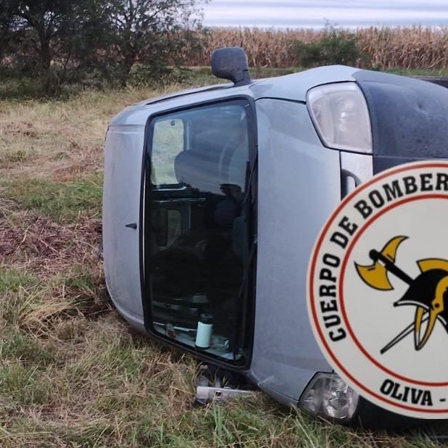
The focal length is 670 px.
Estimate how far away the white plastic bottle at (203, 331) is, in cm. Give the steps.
Edge pixels: (206, 314), (202, 349)
Real span ≈ 15.6 cm
Apparent span = √((206 − 202)² + (349 − 314)²) = 35 px
Depth = focal length × real span / apparent span = 670 × 15.6 / 35 = 298.6 cm
